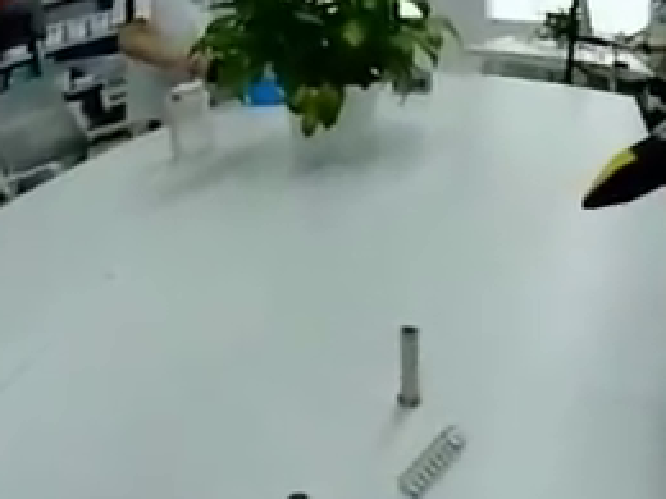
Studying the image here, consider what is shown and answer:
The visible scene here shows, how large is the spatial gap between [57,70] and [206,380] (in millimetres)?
5674

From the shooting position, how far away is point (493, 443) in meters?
0.310

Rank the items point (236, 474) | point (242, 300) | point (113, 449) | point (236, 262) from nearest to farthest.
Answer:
point (236, 474), point (113, 449), point (242, 300), point (236, 262)

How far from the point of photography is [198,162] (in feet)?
3.257

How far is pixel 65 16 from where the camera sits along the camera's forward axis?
4.869m

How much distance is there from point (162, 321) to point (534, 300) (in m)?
0.337

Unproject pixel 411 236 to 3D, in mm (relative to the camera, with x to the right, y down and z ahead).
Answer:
(85, -15, 596)

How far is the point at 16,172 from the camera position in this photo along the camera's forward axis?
1.899m

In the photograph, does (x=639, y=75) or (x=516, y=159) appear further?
(x=639, y=75)

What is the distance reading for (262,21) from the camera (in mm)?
750

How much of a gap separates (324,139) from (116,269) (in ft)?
1.306

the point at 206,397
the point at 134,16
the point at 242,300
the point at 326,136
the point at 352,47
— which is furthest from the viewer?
the point at 134,16

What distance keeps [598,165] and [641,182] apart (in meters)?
0.623

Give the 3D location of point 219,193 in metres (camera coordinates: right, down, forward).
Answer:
(-0.168, -0.089, 0.801)

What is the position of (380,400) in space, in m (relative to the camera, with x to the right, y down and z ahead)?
(0.032, 0.102, 0.358)

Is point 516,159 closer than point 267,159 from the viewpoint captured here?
Yes

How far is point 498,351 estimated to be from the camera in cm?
39.6

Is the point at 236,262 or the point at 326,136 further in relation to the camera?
the point at 326,136

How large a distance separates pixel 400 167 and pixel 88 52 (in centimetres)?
547.9

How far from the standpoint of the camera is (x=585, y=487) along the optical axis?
26.9 centimetres

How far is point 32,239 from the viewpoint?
2.511ft

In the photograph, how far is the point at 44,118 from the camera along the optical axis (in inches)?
85.14

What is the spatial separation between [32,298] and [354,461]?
1.520 ft
